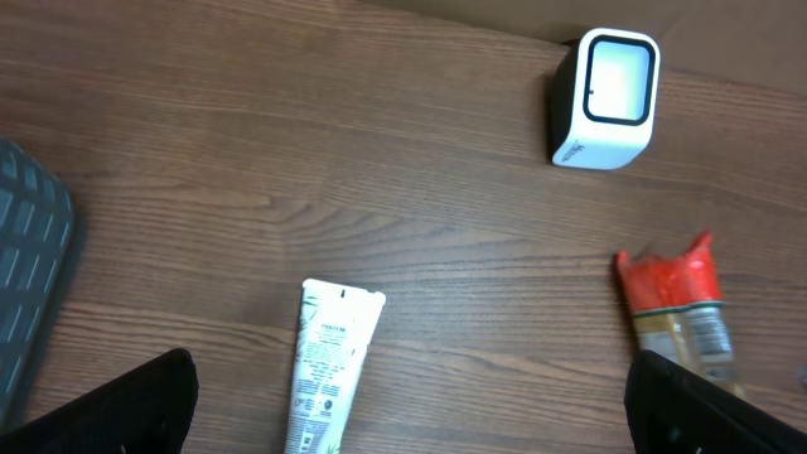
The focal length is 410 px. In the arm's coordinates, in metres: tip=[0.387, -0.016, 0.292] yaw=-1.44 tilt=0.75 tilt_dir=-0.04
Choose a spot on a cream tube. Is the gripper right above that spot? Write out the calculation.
Cream tube: at (330, 366)
Going straight down, the gripper lands at: (353, 351)
Offset right in the picture ~ -0.018 m
Offset up in the picture ~ -0.013 m
Picture right, in the arm's axes = (cos(yaw), sin(yaw)) = (cos(-1.44), sin(-1.44)) = (0.130, -0.991)
Picture up, in the arm's axes = (-sin(yaw), cos(yaw)) = (0.991, 0.130)
Move = offset right * picture right + offset up * picture up = -0.018 * (0.130, -0.991) + (-0.013) * (0.991, 0.130) = (-0.015, 0.016) m
Goal = tip + move = (0.387, -0.016) + (-0.015, 0.016) = (0.372, 0.000) m
Length of the move = sqrt((-0.015)**2 + 0.016**2) = 0.022 m
Lined up (within 0.02 m)? 0.022 >= 0.02, so no
